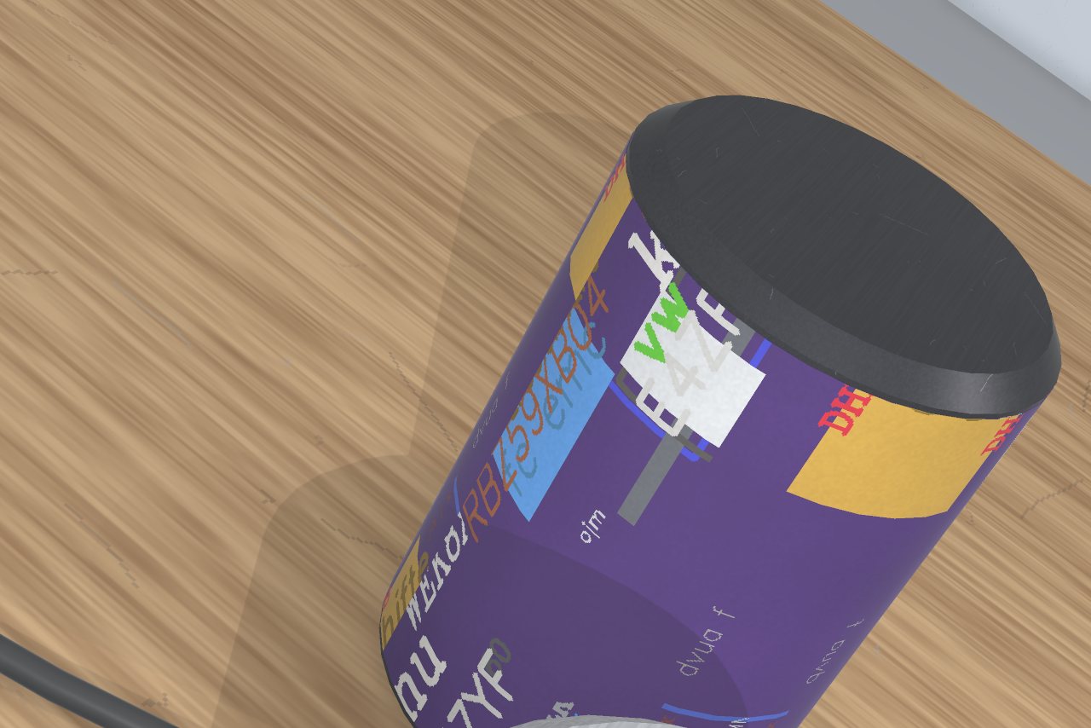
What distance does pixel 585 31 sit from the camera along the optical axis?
57.4 cm

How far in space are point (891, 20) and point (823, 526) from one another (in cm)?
255.5

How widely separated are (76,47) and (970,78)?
2378 millimetres

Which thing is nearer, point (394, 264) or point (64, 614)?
point (64, 614)

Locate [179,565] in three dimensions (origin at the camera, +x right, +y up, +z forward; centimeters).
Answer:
(-6.4, -3.5, 33.3)

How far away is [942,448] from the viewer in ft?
0.89

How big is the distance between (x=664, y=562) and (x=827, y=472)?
1.15 inches

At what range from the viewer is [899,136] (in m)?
0.61

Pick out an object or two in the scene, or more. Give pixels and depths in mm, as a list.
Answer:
- can (720,433): 270 mm

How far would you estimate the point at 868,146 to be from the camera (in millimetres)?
313

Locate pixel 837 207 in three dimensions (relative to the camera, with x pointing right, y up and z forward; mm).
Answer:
(44, 24, 290)

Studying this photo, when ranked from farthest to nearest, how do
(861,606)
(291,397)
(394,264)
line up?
(394,264)
(291,397)
(861,606)

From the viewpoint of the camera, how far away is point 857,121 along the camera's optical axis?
0.61 m

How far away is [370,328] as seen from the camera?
41.1 centimetres

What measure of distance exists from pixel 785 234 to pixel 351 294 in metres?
0.16

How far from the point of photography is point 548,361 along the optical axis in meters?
0.29

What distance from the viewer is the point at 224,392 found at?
37.4 centimetres
